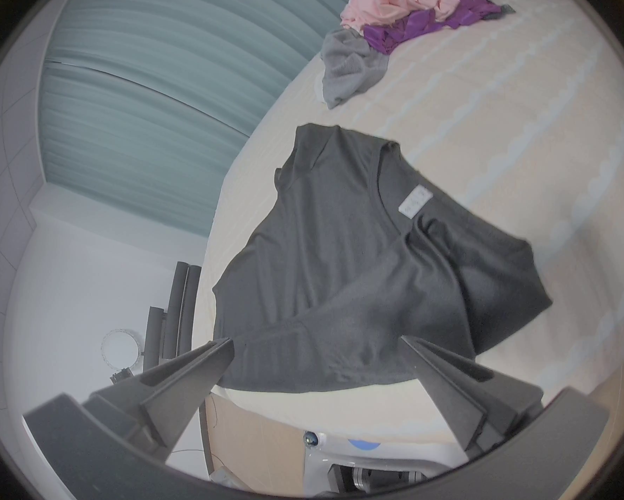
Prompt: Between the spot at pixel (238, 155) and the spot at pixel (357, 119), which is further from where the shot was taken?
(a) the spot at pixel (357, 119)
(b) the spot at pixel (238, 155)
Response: (b)

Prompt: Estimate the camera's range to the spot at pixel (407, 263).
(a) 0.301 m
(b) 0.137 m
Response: (b)

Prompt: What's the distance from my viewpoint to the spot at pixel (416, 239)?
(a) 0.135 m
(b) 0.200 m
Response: (a)

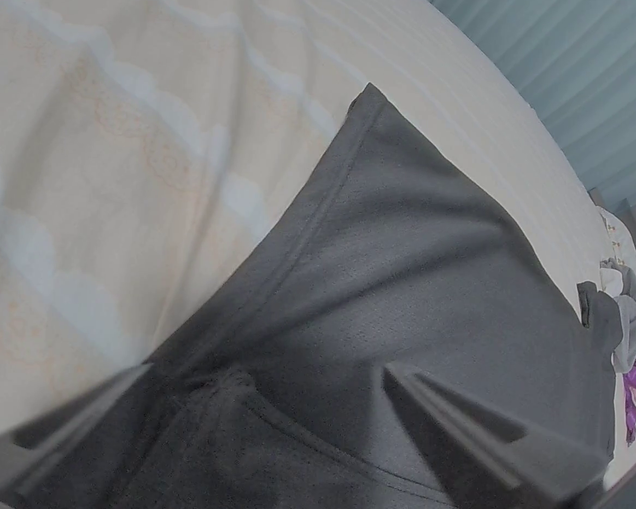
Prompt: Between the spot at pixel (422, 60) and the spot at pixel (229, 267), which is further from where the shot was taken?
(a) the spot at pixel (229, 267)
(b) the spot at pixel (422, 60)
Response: (b)

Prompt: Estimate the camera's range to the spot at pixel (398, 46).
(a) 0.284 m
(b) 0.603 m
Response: (a)

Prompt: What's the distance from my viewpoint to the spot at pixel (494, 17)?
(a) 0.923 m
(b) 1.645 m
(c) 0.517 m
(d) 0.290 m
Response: (a)

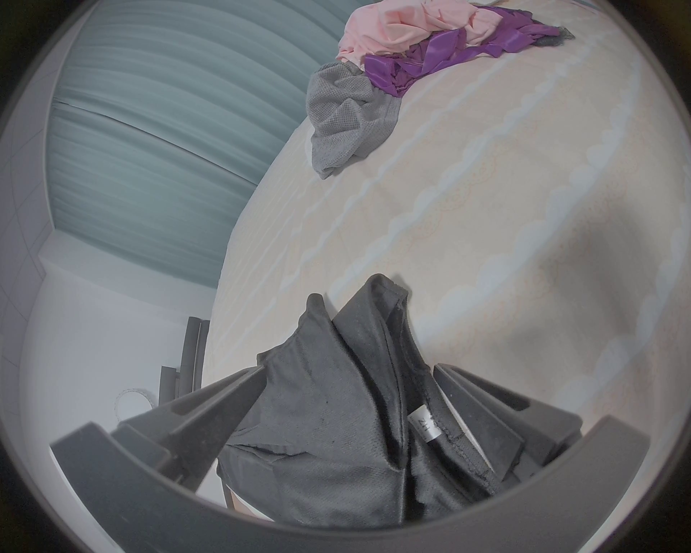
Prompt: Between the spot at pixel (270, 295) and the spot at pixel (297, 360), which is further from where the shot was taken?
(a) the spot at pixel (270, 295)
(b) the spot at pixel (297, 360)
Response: (a)

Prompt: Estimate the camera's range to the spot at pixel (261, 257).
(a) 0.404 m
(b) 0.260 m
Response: (a)

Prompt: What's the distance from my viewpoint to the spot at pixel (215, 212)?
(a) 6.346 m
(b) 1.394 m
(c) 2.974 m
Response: (b)

